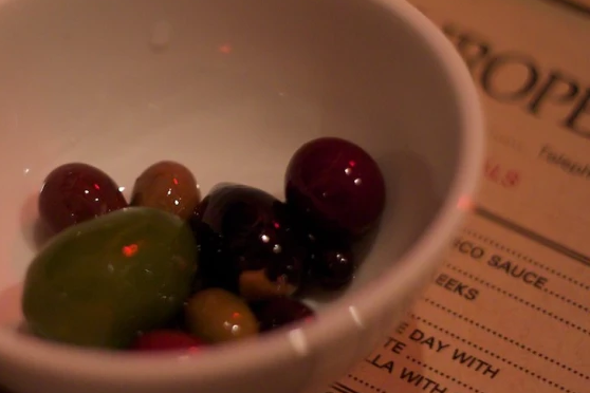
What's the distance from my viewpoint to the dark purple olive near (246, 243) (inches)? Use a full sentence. Seen from the camera, the dark purple olive near (246, 243) lies at a depth of 7.6 in.
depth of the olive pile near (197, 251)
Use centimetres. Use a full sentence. The distance between the lens and the olive pile near (197, 251) is 19.6 cm.
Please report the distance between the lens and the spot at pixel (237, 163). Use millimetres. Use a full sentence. The spot at pixel (237, 163) appears at a camera distance of 237 mm.
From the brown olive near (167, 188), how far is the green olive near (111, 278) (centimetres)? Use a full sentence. The actual distance between the brown olive near (167, 188) and the green olive near (111, 278) is close to 4.0 cm.
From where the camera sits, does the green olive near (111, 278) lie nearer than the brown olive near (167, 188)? Yes.
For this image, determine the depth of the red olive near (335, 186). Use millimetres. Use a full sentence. The red olive near (335, 186) has a depth from the camera of 198 mm.
